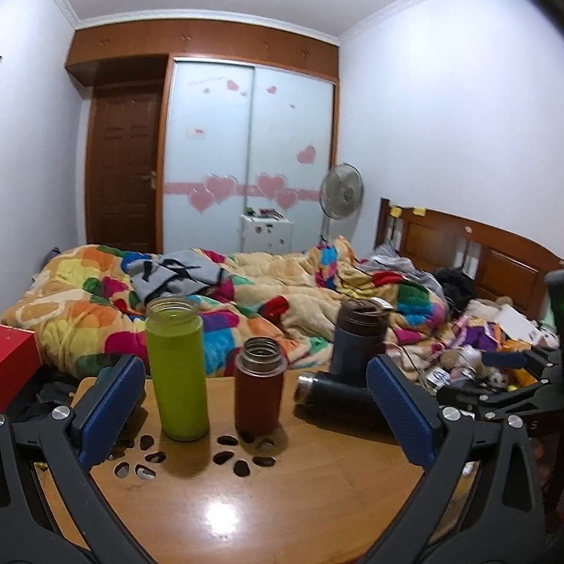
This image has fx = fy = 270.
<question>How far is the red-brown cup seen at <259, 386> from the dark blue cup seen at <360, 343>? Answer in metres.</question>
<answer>0.157 metres.</answer>
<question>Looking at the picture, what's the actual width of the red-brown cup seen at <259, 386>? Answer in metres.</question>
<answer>0.055 metres.</answer>
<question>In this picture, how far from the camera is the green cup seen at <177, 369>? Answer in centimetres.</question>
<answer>25.5 centimetres.</answer>
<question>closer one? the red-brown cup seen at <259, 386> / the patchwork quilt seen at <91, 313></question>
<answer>The red-brown cup.</answer>
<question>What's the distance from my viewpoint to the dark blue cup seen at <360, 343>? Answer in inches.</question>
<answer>13.5 inches.</answer>
